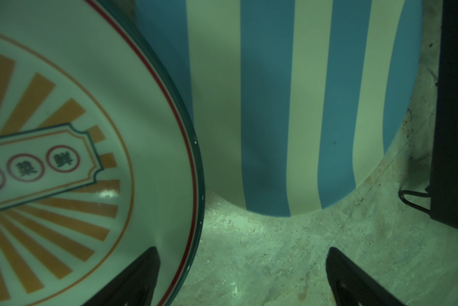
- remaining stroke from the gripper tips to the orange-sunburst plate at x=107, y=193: 0.9 centimetres
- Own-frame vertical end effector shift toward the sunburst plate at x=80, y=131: up
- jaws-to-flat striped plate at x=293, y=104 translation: 3.6 centimetres right, 6.4 centimetres up, 5.9 centimetres forward
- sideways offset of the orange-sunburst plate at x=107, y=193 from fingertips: 6.8 centimetres left
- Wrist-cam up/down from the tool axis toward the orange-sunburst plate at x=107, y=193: up
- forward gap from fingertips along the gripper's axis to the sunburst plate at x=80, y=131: 1.5 centimetres
